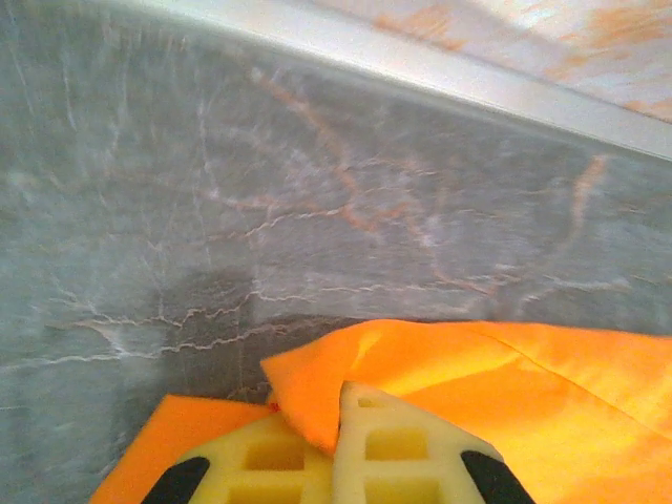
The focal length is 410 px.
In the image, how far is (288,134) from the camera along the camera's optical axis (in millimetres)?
142

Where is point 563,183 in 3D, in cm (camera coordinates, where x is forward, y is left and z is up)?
(17.5, -9.9, 3.0)

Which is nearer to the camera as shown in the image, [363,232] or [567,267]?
[363,232]

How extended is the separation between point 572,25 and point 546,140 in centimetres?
4.5

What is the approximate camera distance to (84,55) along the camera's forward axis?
126 millimetres

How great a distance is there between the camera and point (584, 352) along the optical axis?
0.529 ft

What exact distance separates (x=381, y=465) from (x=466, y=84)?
6.04 inches

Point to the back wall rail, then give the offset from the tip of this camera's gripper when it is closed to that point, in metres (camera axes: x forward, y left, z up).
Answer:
(420, 63), offset (0.068, -0.034, 0.109)

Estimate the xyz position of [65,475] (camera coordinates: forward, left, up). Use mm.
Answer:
(113, 73, -61)

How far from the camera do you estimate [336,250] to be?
14.2 centimetres

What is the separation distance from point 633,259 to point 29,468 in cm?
23.3

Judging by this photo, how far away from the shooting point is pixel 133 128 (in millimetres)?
128

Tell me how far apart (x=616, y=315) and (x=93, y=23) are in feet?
0.737

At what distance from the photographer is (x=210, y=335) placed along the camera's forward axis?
127mm

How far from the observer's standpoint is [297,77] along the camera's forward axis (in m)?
0.146

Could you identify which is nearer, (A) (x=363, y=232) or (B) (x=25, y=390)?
(B) (x=25, y=390)

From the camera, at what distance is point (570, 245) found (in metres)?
0.172
